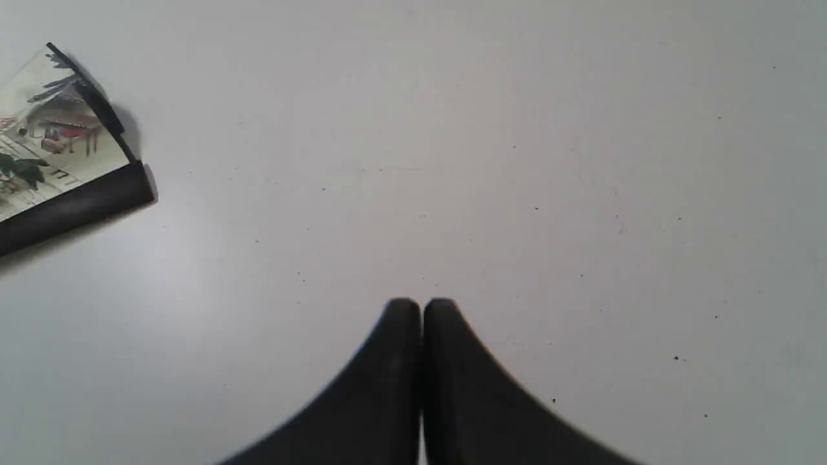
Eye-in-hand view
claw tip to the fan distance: 36 centimetres
